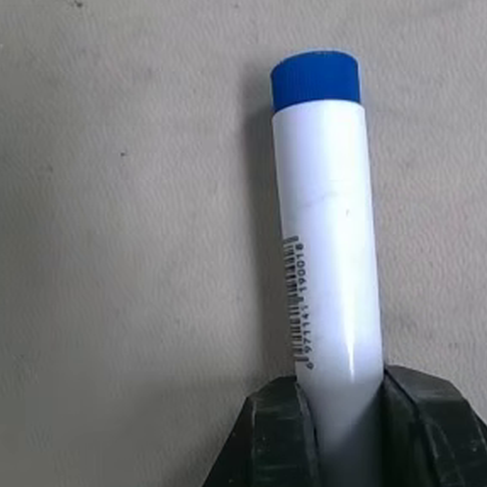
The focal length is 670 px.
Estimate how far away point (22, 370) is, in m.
0.110
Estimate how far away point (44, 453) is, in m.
0.109
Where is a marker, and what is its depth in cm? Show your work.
Pixel: (324, 233)
Edge pixels: (299, 385), (382, 379)
Span in the image = √((382 - 299)² + (385 - 379)²) = 83 px
Physical span ≈ 1.1 cm
Depth = focal length · physical span / span in the image = 670 · 1.1 / 83 = 8.9 cm
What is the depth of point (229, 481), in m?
0.073
